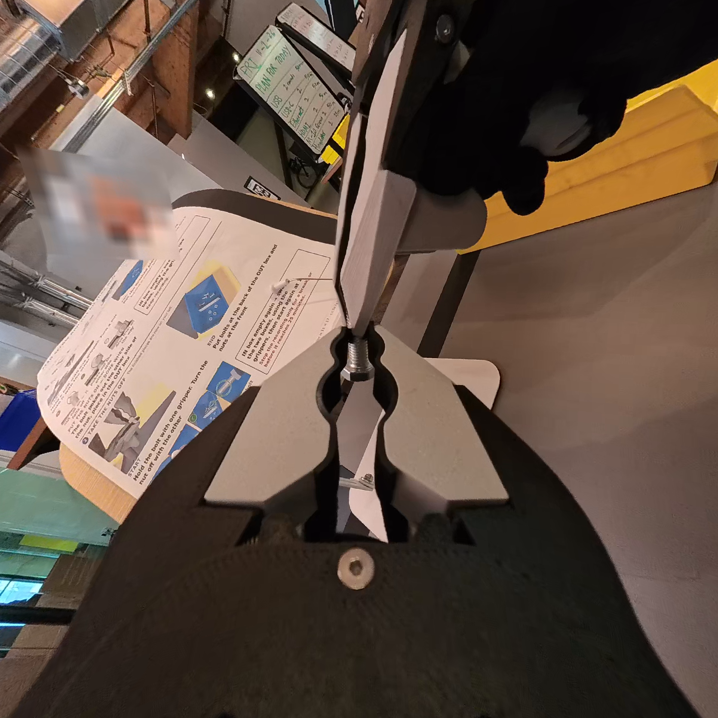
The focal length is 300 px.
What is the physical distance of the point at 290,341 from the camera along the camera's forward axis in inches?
10.74

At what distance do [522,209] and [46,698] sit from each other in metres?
0.199

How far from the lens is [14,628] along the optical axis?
11.158ft

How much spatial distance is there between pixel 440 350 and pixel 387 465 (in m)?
0.358

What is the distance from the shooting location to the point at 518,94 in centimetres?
10.6

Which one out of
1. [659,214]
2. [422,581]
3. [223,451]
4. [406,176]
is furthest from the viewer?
[659,214]

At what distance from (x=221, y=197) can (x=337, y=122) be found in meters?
1.014

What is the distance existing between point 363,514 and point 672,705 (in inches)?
14.55

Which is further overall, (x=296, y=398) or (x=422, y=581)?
(x=296, y=398)

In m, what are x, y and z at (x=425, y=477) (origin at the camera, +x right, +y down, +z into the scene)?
(0.015, 0.027, 0.068)

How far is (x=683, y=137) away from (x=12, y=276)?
436.5 cm

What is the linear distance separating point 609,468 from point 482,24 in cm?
25.9

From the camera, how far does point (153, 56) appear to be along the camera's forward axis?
4729mm

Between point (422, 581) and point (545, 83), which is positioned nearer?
point (422, 581)

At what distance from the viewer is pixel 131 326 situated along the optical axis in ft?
1.042

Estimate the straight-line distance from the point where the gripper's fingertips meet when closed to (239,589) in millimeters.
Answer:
118

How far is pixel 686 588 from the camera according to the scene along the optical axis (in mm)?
165

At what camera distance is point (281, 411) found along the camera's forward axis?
8.5cm

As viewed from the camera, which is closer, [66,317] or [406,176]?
[406,176]

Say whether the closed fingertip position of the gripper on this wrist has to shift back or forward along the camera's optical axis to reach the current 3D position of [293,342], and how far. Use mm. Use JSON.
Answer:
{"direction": "forward", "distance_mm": 120}

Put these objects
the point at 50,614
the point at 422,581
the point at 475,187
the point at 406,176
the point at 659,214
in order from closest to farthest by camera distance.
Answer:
the point at 422,581
the point at 406,176
the point at 475,187
the point at 659,214
the point at 50,614

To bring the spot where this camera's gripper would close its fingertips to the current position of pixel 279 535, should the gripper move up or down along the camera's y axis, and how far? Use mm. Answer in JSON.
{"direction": "down", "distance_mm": 48}

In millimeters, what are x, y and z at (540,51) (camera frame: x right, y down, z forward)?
(59, -101, 99)

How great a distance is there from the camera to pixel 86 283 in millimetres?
3458

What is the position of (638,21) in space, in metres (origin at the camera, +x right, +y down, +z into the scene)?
(0.088, -0.106, 0.095)

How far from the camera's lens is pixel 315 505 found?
0.072 metres

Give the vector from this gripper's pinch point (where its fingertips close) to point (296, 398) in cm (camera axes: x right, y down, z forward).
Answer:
(-1.9, 2.7, -6.2)
